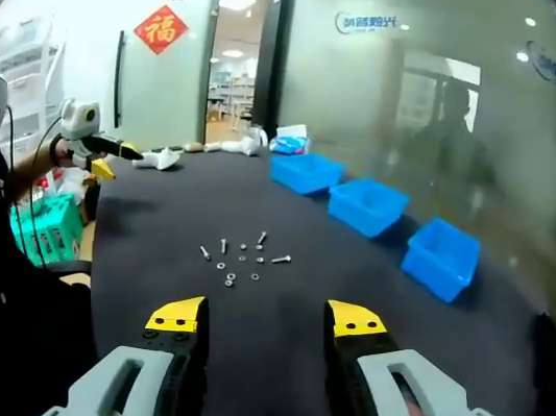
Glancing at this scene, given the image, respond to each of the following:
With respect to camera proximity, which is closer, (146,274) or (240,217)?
(146,274)

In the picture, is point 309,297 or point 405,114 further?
point 405,114

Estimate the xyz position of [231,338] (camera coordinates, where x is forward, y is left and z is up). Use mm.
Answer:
(185, 44, -127)

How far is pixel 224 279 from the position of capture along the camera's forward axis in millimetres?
252

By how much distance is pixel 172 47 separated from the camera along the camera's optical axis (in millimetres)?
1234

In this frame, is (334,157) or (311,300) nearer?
(311,300)

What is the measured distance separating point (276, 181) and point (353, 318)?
1.561ft

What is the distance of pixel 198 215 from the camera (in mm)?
365

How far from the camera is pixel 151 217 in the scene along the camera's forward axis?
0.333 metres

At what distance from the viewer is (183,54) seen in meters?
1.310

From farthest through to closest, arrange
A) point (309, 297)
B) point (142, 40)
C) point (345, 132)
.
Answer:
1. point (142, 40)
2. point (345, 132)
3. point (309, 297)

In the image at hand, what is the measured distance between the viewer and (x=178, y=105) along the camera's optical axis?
152.3cm

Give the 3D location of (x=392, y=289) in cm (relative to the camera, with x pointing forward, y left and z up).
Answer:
(26.6, -16.1, -11.5)

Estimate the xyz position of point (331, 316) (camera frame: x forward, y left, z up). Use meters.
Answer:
(0.092, -0.025, -0.051)

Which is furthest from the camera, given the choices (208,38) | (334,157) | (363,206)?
(208,38)

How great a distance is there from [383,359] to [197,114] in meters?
1.921

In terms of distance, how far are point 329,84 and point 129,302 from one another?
0.817 meters

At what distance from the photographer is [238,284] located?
9.82 inches

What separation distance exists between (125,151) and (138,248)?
0.193 meters

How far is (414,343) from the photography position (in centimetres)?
18.5

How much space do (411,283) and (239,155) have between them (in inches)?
24.07

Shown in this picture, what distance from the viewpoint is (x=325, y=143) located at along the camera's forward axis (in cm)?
77.6

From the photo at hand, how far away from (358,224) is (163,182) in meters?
0.423
